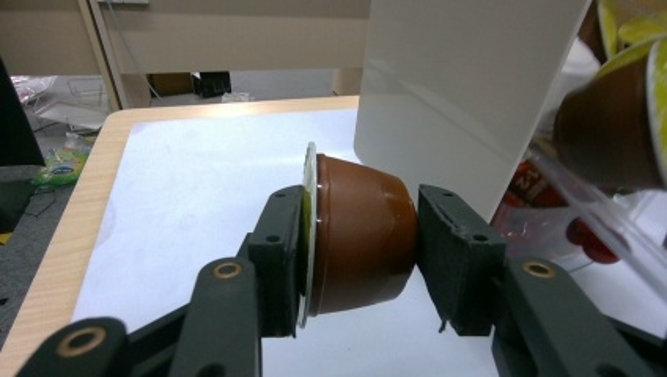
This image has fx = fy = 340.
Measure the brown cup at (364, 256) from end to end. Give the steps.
True size ~ 4.0 cm
Edges: (362, 307), (368, 167)
Size in pixels = sqrt((368 - 362)**2 + (307 - 167)**2) = 140 px
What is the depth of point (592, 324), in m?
0.053
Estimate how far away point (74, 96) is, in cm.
179.1
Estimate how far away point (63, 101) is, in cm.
177.8
